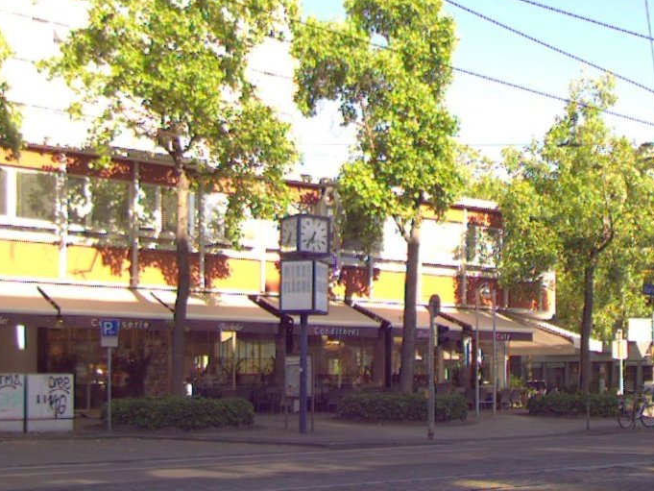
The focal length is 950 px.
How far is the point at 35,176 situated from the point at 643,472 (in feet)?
75.4

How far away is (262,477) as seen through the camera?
481 inches

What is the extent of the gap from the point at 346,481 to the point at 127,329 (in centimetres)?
2205

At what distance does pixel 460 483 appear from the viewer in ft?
37.5

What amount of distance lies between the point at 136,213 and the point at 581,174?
1704 centimetres

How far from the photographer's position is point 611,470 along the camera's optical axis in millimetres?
13038

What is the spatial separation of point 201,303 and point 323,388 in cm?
736

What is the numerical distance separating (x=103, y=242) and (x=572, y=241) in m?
17.2

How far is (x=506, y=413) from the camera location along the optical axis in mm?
30481

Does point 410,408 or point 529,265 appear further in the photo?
point 529,265

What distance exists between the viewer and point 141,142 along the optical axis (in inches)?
961

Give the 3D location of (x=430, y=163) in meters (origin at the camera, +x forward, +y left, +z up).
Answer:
(29.40, -3.20, 2.36)

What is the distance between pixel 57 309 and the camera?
99.9 ft

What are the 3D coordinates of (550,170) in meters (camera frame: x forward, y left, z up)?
(35.84, -8.45, 2.67)

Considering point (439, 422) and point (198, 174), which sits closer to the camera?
point (439, 422)

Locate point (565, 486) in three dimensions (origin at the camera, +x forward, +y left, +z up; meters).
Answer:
(10.98, -2.85, -2.76)

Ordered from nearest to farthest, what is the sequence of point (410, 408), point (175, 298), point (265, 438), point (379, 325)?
point (265, 438) → point (175, 298) → point (410, 408) → point (379, 325)

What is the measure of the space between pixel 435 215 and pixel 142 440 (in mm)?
13871

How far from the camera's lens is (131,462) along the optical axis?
1554 centimetres

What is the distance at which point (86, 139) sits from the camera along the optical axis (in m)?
29.1

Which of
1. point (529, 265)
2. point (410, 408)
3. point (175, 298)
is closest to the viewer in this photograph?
point (175, 298)

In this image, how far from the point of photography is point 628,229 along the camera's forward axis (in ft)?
108

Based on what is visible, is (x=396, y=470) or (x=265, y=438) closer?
(x=396, y=470)
